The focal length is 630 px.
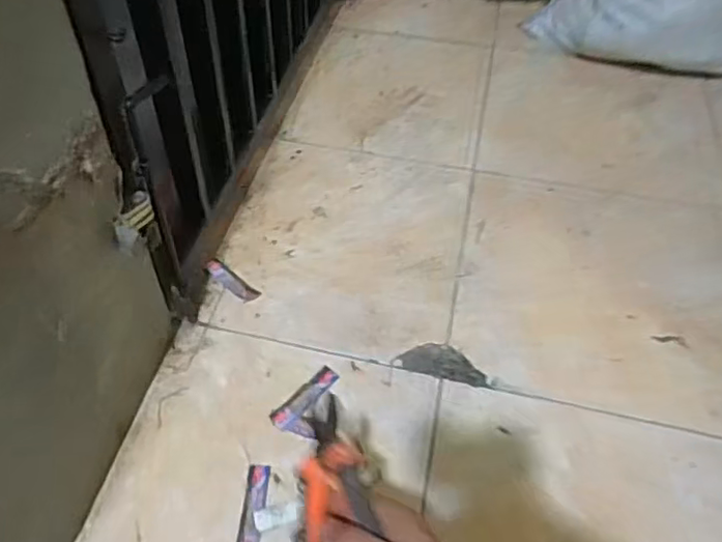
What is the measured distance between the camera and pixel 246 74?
89.5 cm

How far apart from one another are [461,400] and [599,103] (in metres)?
0.737

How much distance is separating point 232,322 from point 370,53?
2.367 feet

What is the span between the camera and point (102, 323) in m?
0.620

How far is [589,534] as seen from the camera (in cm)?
68.7

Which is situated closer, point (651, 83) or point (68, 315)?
point (68, 315)

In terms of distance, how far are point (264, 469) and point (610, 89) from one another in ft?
3.220

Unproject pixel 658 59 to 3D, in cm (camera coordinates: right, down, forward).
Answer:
(55.9, -40.0, 119.2)

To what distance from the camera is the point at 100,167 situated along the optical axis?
54.9 cm

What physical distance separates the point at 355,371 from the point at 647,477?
1.160 feet

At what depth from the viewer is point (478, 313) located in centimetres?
86.1

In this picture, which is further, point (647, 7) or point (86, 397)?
point (647, 7)

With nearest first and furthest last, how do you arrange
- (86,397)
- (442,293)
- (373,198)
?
(86,397) → (442,293) → (373,198)

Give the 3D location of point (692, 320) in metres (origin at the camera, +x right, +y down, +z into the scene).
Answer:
(0.434, 0.063, 0.856)

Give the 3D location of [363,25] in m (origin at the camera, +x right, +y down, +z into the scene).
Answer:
(0.004, -0.548, 1.366)

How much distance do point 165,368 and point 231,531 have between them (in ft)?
0.746

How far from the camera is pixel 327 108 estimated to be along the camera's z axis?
114.7cm

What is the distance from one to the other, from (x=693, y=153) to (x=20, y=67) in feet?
3.563

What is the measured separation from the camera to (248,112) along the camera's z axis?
0.930 metres

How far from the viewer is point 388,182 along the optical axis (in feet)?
3.382

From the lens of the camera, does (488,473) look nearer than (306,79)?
Yes

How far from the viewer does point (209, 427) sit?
0.745 m

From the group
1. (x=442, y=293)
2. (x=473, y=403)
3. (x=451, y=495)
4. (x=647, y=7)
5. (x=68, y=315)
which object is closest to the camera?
(x=68, y=315)
